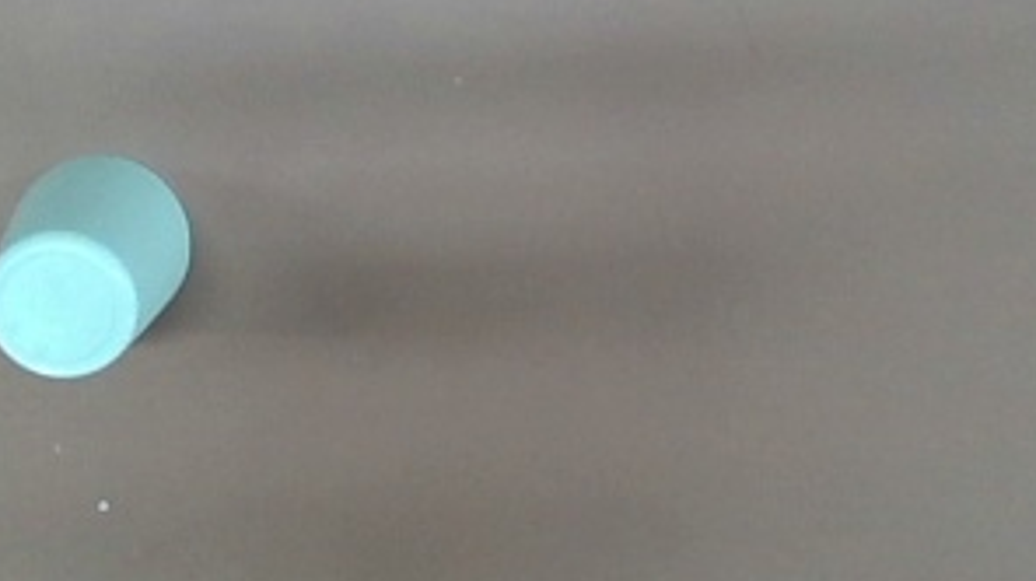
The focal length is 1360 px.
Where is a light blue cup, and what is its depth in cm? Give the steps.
Position in the image: (89, 264)
Edges: (7, 228), (163, 306)
Apparent size = √((163 − 7)² + (306 − 228)²) = 174 px
Actual size ≈ 6.5 cm
Distance from the camera = focal length × actual size ÷ apparent size = 1360 × 6.5 ÷ 174 = 50.8 cm
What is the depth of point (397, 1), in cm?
54.8
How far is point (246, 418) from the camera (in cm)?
59.1
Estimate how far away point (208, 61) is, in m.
0.55
